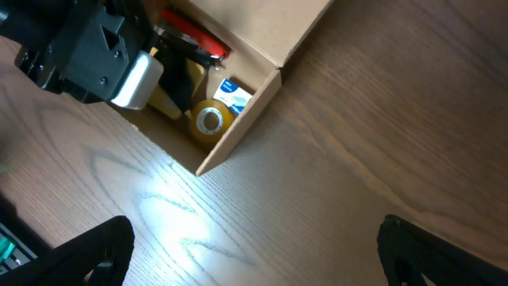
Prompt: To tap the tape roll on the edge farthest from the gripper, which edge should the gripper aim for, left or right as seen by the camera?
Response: Left

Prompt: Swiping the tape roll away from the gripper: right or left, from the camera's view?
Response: Left

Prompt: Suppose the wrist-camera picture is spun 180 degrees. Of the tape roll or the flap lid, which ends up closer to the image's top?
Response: The tape roll

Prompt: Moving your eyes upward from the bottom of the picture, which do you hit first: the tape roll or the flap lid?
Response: The tape roll

